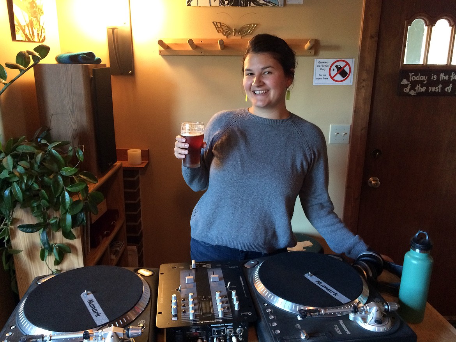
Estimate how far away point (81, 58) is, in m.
1.517
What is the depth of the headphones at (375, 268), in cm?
104.6
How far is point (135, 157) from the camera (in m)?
2.133
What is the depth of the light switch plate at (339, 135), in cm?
220.9
